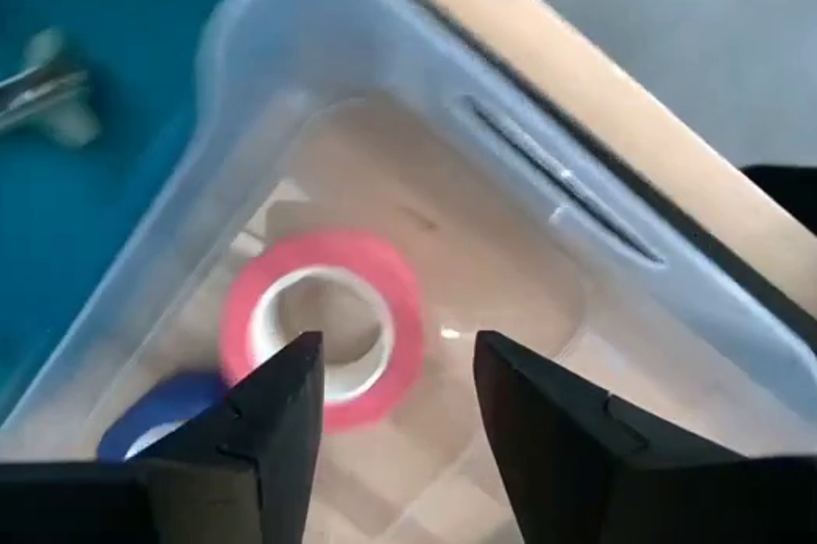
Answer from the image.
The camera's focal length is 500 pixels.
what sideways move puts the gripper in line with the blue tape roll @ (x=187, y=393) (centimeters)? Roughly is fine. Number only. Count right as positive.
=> -7
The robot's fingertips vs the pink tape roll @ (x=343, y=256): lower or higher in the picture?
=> lower
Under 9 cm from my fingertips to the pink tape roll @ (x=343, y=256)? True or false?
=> true
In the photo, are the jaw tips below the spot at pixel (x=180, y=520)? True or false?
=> false
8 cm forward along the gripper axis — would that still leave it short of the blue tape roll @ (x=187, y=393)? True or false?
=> false
